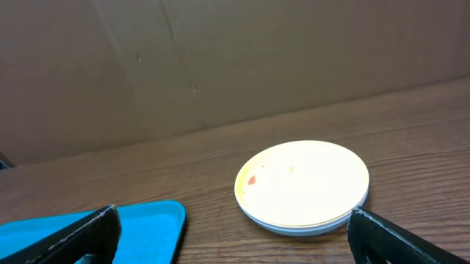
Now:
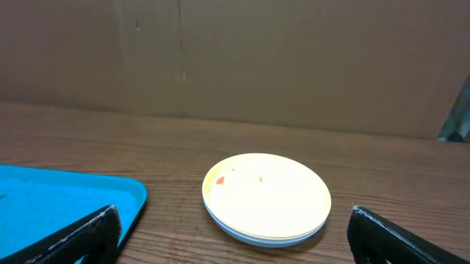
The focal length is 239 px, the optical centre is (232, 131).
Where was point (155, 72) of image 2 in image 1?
[166, 95]
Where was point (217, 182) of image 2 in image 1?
[249, 182]
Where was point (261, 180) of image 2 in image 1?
[291, 169]
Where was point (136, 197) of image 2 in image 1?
[177, 216]
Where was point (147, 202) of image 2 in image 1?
[187, 219]
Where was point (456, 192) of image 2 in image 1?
out of view
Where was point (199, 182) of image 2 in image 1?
[232, 187]
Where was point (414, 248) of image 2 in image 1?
on the gripper
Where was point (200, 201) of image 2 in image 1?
[236, 205]
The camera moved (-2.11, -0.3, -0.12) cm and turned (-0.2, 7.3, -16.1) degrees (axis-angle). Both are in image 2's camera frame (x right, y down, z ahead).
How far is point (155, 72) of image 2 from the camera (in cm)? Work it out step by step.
Same point in image 1: (166, 95)
Lens distortion: small
Without the rotation = (166, 95) rotated by (0.2, -7.3, 16.1) degrees = (146, 71)
Parallax in x = 146 - 155 = -9 px, too small to triangulate
Estimated depth ≈ 59.4 cm
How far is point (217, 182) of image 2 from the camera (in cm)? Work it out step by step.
Same point in image 1: (249, 182)
Lens distortion: small
Without the rotation = (249, 182) rotated by (0.2, -7.3, 16.1) degrees = (204, 180)
Parallax in x = 204 - 217 = -13 px
Pixels from centre = 204 - 232 = -28 px
Depth = (focal length × move right - pixels from centre × move ahead) / parallax = (239 × (-2.11) - (-28) × (-0.12)) / (-13) = (-504.29 - 3.36) / (-13) = -507.65 / (-13) = 39.0 cm
